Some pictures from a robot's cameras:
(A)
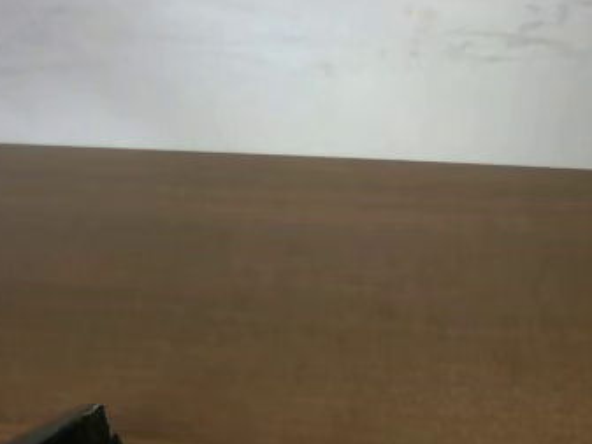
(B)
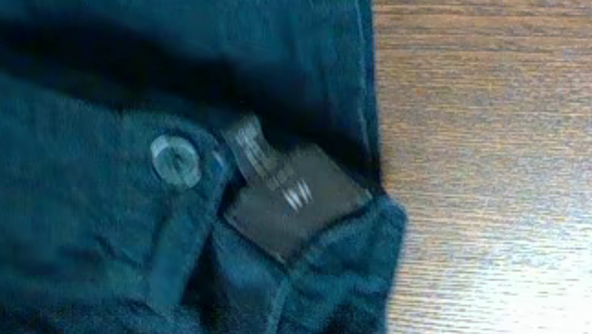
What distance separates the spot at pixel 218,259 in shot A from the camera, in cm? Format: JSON {"result_cm": 46.5}
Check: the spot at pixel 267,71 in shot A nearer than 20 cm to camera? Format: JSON {"result": false}
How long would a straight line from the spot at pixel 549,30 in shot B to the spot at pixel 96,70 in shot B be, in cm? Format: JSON {"result_cm": 17.6}
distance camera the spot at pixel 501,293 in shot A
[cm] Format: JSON {"result_cm": 40.4}
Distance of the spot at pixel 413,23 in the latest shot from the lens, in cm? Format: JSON {"result_cm": 22.7}
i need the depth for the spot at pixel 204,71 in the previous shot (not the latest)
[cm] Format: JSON {"result_cm": 61.3}
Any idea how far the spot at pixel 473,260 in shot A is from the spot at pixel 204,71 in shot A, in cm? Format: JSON {"result_cm": 34.5}
